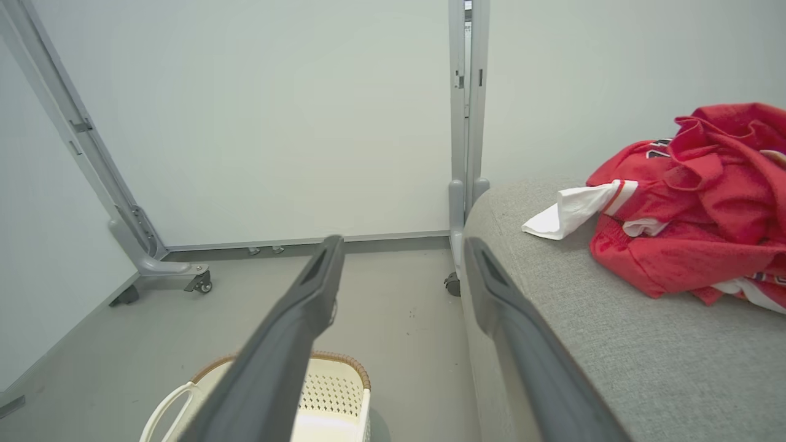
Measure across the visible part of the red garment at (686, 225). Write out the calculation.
Actual size ≈ 14.7 cm
Edge pixels: (686, 116), (686, 290)
Size in pixels = 290 - 116 = 174 px
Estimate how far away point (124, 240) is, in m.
0.819
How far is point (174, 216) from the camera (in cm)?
92.5
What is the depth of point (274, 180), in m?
0.844
